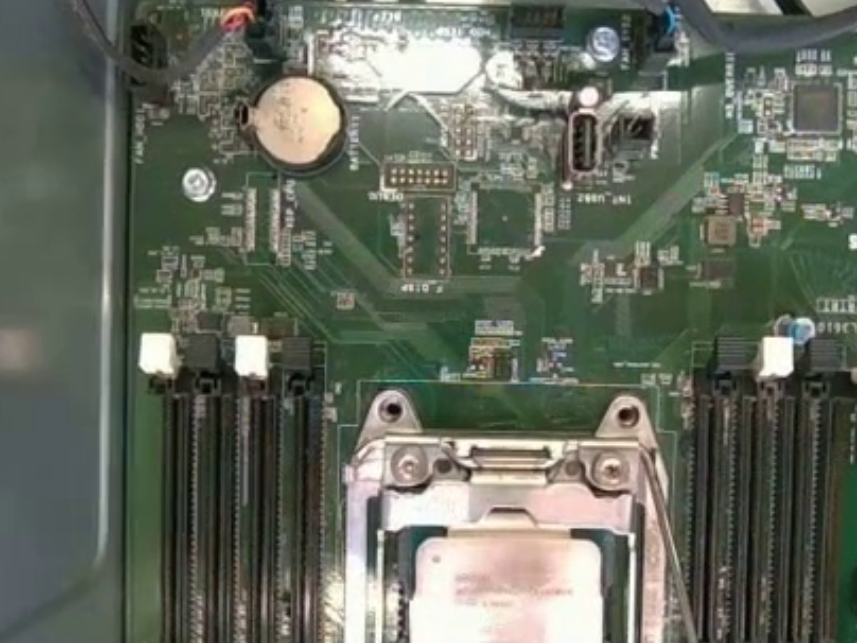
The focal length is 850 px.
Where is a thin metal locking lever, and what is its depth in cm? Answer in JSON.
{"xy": [681, 607], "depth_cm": 19.9}
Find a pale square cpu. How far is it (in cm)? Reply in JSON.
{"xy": [512, 599], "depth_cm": 19.2}
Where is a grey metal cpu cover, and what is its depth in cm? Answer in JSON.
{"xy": [365, 574], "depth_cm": 19.8}
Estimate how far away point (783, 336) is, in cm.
20.0
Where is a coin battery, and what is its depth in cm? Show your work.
Location: (298, 126)
Opposite edges: (265, 83), (333, 161)
Apparent size = sqrt((333 - 265)^2 + (161 - 83)^2) = 103 px
Physical size ≈ 2.3 cm
Depth = focal length * physical size / apparent size = 850 * 2.3 / 103 = 19.0 cm
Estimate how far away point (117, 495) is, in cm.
19.6
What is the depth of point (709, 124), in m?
0.200
